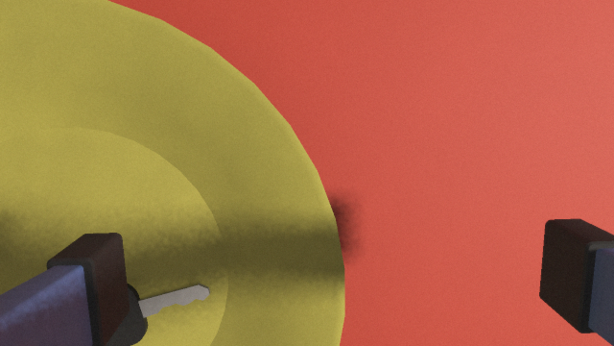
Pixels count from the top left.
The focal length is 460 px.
Give me the depth of the plate at pixel (162,176).
Options: 30.6 cm | 9.3 cm | 16.9 cm
16.9 cm

Find which of pixel (435,308) and pixel (220,116) lies farther from the camera.
Options: pixel (220,116) | pixel (435,308)
pixel (435,308)

I want to know how far the key at pixel (149,308) is from the camera.
Options: 17.3 cm | 33.2 cm
17.3 cm

What distance separates pixel (167,188) from the camera?
Options: 16.9 cm | 9.2 cm
16.9 cm

I need the actual distance from the key at pixel (149,308) to the plate at pixel (162,176), not the on-screen one.
Options: 1.9 cm | 3.1 cm | 5.0 cm
5.0 cm

From pixel (491,91), how far is pixel (301,155)?
Options: 13.6 cm | 7.8 cm | 23.9 cm | 42.0 cm
7.8 cm

